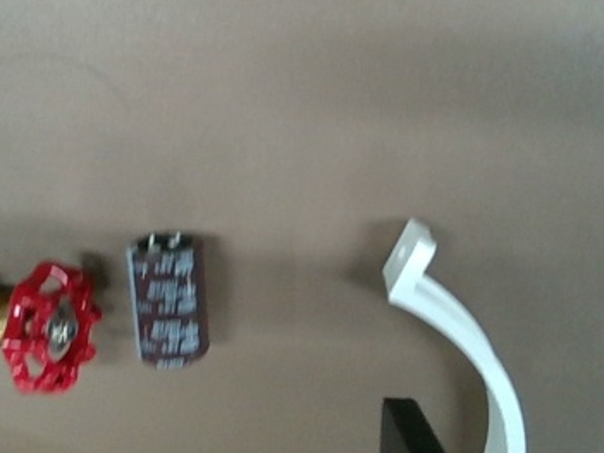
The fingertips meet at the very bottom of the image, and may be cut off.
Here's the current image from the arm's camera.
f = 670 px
Prompt: Tell me the sideways distance I'd have to cover to line up with the red-handled brass valve at (54, 312).
(1) 5.4cm to the left
(2) 5.4cm to the right
Response: 1

Prompt: which direction should the robot hand go, and how much, to face the capacitor at (164, 259) straight on
(1) 1.3cm to the left, then 2.6cm up
(2) 1.3cm to the left, then 2.6cm down
Response: 1

Prompt: I'd like the distance from the camera to the capacitor at (164, 259).
(1) 24.7cm
(2) 111.1cm
(3) 52.4cm
Response: 1

Prompt: How much further along its pointing direction must the tool tip go to reach the level of the red-handled brass valve at (54, 312)?
(1) 5.2cm
(2) 22.7cm
(3) 8.5cm
(4) 13.9cm
Response: 3

Prompt: In the end effector's frame, what's the up/down move from the current aim to the red-handled brass valve at (54, 312)?
Response: 0.6cm up.

